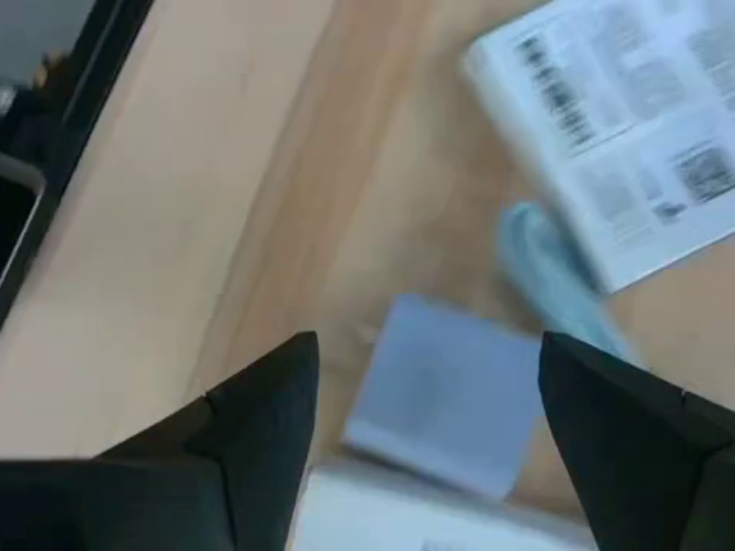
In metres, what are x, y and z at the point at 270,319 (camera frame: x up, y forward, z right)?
(-0.012, 0.136, -0.026)

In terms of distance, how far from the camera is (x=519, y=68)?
130 millimetres

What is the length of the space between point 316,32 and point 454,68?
0.040 metres

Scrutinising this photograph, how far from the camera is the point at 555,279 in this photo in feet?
0.395

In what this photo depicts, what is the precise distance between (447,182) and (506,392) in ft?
0.190

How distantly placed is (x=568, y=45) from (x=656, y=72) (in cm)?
2.4

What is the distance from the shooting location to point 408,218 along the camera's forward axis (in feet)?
0.450

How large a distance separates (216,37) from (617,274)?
125mm

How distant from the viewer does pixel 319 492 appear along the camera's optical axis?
0.397 feet

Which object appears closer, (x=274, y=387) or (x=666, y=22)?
(x=274, y=387)

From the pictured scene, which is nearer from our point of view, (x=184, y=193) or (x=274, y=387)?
(x=274, y=387)

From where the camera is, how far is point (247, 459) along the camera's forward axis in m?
0.065

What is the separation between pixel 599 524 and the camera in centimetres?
8.2

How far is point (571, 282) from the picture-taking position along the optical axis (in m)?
0.121

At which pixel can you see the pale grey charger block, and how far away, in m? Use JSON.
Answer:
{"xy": [443, 394], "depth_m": 0.121}

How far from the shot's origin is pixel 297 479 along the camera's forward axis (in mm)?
90

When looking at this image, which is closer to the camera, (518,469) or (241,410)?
(241,410)

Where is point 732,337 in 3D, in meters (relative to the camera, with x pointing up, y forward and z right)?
(-0.016, 0.125, 0.095)
